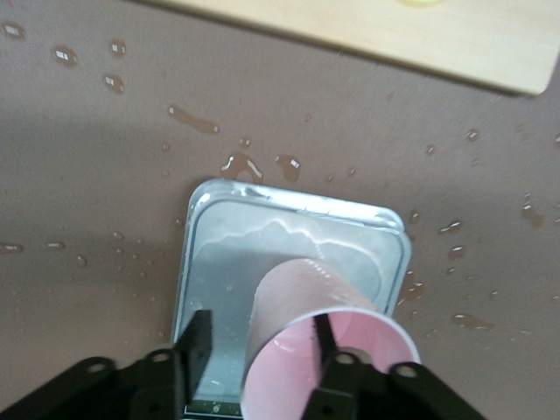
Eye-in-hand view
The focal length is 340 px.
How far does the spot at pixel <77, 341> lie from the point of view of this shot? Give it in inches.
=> Somewhere near 9.9 in.
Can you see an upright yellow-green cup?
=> No.
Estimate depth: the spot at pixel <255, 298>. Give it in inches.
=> I'd say 8.1 in.
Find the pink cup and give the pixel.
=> <297, 306>
